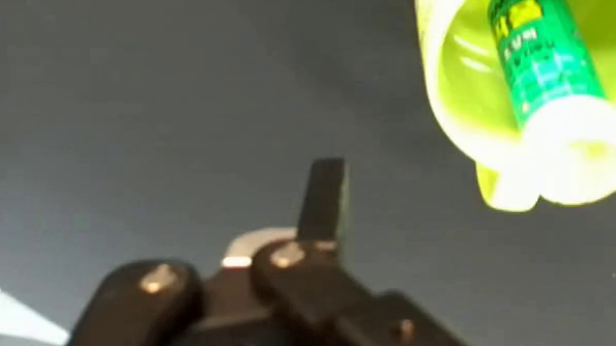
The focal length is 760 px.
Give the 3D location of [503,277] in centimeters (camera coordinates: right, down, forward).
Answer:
(10.6, 5.7, 40.9)

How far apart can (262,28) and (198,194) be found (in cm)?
9.8

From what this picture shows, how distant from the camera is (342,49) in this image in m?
0.34

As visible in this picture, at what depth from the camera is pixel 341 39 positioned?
13.14 inches

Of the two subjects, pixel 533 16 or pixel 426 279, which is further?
pixel 426 279

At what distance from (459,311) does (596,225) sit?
9.2 centimetres

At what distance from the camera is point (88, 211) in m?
0.40

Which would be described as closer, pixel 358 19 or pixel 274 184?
pixel 358 19

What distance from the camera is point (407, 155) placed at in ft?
1.21

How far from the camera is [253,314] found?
0.379 feet

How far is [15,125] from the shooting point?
0.37 meters

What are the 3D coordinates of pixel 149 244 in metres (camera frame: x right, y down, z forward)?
(-0.081, 0.036, 0.410)

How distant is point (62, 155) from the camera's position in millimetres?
380

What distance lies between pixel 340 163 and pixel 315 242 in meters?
0.03

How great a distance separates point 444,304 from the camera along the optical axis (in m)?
0.42

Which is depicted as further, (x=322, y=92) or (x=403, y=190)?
(x=403, y=190)

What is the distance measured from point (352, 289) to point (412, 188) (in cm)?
27.4

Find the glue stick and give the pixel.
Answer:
[549, 53]
